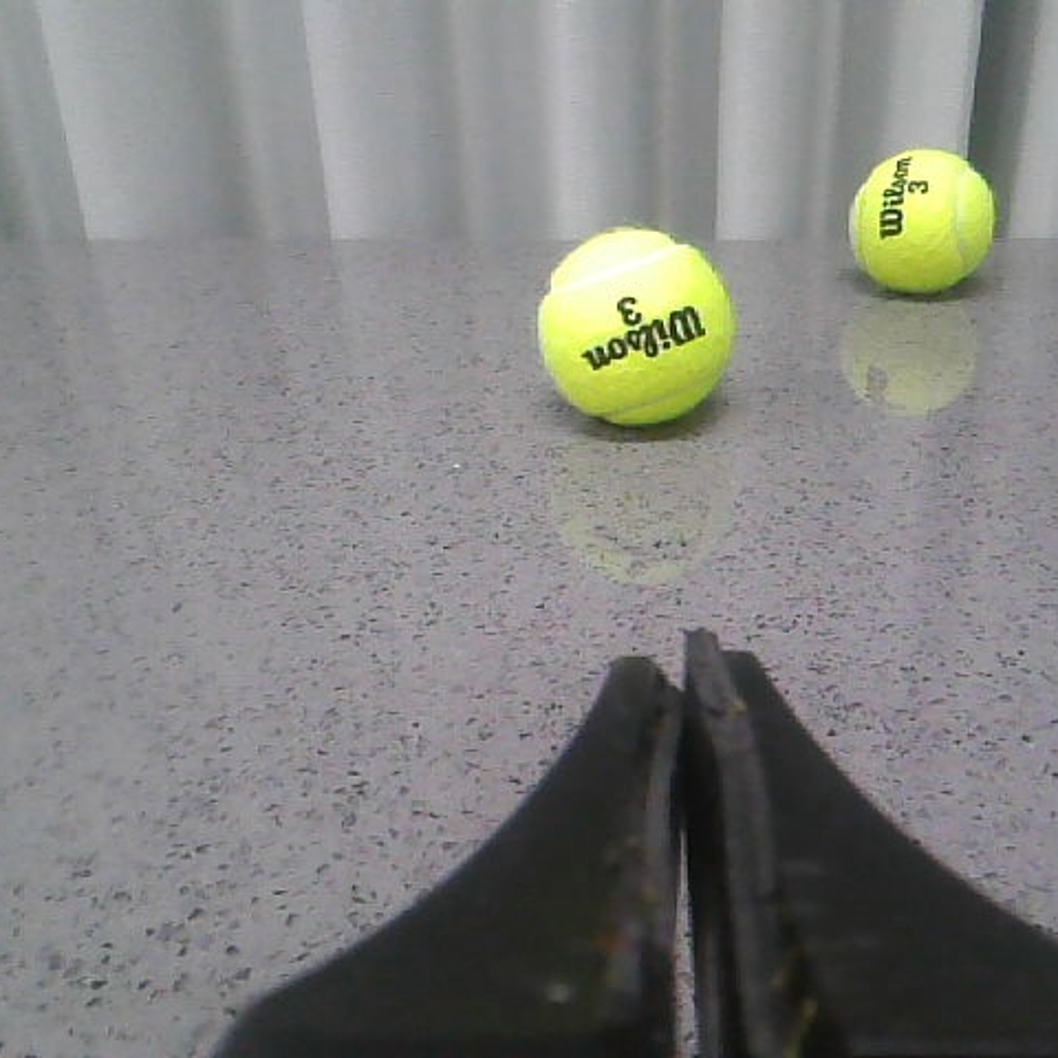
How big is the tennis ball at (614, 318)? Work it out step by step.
Real span: about 6.4 cm
Edges: (547, 293), (726, 362)
Apparent span = sqrt((726 - 547)^2 + (362 - 293)^2) = 192 px
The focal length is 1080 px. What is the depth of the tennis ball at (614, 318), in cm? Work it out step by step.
Depth = focal length * real span / apparent span = 1080 * 6.4 / 192 = 36.0 cm
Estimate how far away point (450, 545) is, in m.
0.308
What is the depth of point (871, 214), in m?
0.518
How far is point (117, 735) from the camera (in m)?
0.235
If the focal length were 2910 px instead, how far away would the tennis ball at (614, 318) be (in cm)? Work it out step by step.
Depth = focal length * real span / apparent span = 2910 * 6.4 / 192 = 97.0 cm
